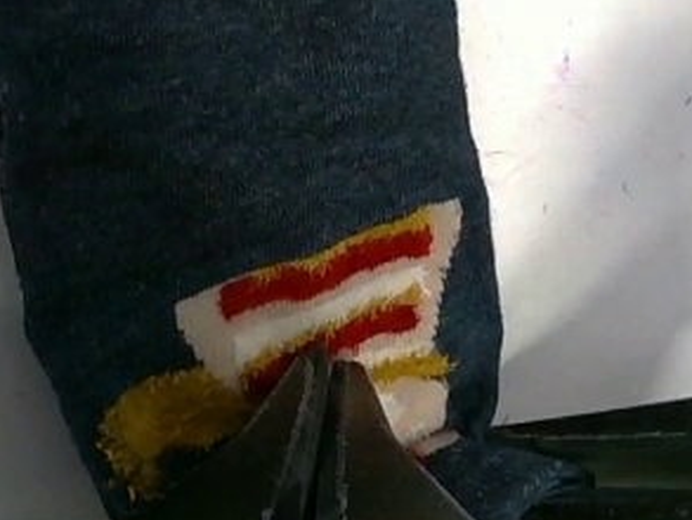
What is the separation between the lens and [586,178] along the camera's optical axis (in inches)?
7.85

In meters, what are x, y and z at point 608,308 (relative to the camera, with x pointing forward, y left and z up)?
(0.216, -0.062, -0.011)

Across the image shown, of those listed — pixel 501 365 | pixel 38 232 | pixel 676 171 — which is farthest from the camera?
pixel 676 171

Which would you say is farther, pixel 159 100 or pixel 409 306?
pixel 409 306

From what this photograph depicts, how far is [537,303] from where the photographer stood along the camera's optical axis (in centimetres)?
19.7

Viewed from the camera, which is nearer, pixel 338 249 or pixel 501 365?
pixel 338 249

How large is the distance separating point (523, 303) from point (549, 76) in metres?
0.047

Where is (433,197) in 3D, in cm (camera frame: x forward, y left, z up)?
(15.7, -1.5, 1.1)

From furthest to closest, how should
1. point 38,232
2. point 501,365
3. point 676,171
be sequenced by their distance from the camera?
1. point 676,171
2. point 501,365
3. point 38,232

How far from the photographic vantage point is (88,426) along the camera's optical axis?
0.125 meters

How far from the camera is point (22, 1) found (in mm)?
111

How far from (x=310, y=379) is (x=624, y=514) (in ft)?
0.192

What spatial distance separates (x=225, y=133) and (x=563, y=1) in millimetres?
86

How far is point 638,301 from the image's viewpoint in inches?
8.84

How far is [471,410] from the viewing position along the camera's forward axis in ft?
0.570

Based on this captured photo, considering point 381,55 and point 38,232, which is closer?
point 38,232

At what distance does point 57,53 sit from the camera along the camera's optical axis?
114 millimetres

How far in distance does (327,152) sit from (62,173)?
0.041 metres

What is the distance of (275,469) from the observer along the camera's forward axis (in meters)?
0.096

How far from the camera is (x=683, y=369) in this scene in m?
0.247

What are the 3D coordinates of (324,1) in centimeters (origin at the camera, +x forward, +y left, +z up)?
(13.7, 0.3, 3.8)

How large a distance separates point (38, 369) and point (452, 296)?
73mm

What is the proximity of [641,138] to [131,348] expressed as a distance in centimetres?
13.5
